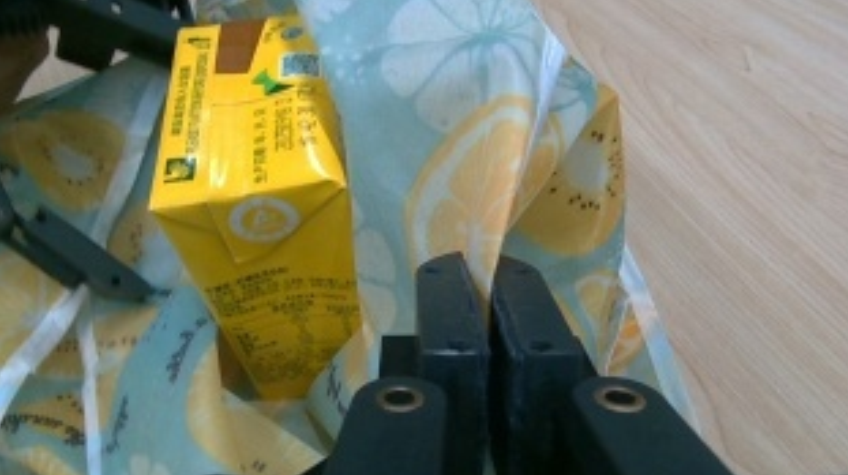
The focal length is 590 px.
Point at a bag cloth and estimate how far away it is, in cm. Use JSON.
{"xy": [88, 408], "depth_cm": 19.2}
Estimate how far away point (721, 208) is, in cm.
25.0
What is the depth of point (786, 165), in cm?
26.3
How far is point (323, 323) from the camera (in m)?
0.16
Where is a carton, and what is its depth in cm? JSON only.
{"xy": [246, 195], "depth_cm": 11.9}
